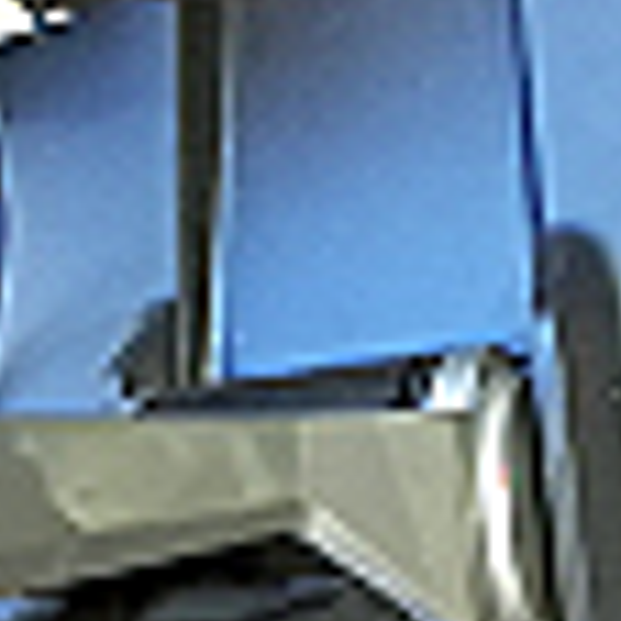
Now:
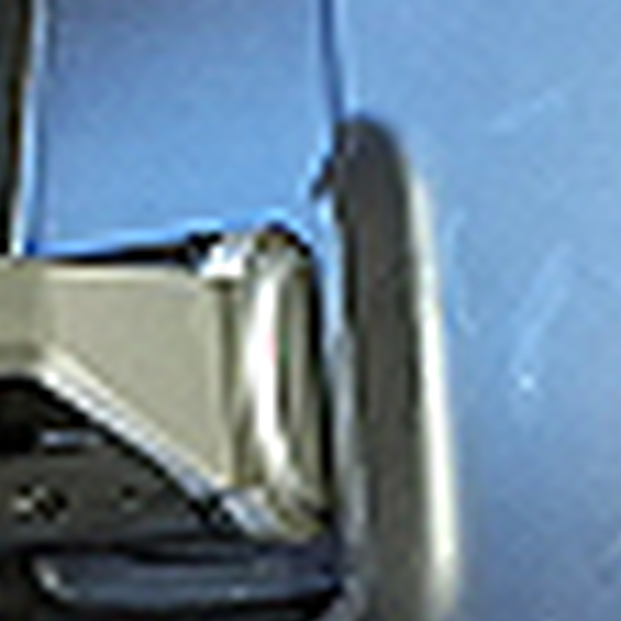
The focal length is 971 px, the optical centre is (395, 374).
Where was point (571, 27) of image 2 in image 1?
out of view
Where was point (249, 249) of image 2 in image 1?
[472, 375]
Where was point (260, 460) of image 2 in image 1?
[492, 595]
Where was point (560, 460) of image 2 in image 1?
out of view
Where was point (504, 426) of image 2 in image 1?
out of view
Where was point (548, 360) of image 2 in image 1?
out of view
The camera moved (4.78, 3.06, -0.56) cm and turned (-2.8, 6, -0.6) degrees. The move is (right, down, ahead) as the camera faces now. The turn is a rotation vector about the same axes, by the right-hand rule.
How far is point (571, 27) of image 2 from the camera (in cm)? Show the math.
Match in image 1: out of view, so can't triangulate
Depth ~ 41.3 cm
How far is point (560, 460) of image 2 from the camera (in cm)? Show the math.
Match in image 1: out of view, so can't triangulate
Depth ~ 39.7 cm
